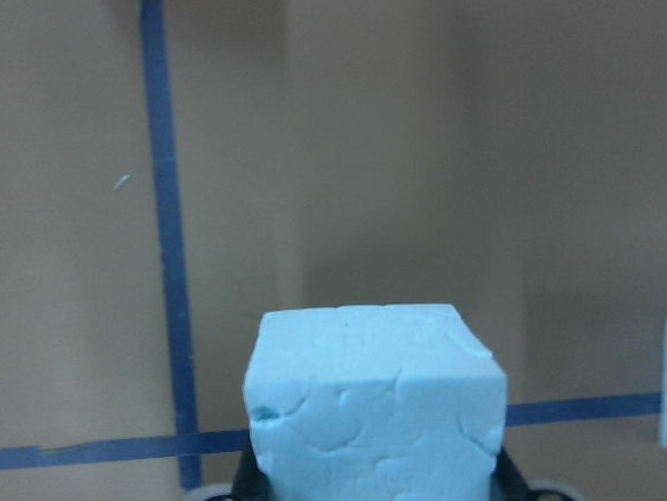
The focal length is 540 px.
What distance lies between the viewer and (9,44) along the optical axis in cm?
20.9

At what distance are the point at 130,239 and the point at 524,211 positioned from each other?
0.162 m

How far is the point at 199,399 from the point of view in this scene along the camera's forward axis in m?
0.228

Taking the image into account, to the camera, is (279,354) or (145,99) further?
(145,99)

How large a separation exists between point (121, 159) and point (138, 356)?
8.2 centimetres

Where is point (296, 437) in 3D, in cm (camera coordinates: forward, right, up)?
(12.4, -0.8, -4.3)

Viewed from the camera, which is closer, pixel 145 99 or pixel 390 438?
pixel 390 438

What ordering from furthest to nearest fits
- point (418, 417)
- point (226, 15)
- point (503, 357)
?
1. point (503, 357)
2. point (226, 15)
3. point (418, 417)

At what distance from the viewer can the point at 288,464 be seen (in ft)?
0.410

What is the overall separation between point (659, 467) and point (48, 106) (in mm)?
302

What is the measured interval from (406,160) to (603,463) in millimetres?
160

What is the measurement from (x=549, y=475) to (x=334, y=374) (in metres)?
0.165

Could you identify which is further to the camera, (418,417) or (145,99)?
(145,99)

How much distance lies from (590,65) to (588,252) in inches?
2.97

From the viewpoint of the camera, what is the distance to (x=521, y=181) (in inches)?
8.80

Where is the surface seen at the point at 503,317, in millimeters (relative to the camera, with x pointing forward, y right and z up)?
(230, 72, -28)

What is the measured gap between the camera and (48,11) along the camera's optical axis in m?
0.208

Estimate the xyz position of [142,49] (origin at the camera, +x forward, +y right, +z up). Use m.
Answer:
(0.211, -0.074, 0.078)

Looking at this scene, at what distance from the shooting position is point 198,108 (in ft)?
0.705

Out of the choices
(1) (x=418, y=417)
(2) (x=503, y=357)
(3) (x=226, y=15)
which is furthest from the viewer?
(2) (x=503, y=357)

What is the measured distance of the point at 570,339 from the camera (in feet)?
0.763

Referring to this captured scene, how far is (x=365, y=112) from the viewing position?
21.8 centimetres

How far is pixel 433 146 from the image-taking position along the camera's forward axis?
220mm
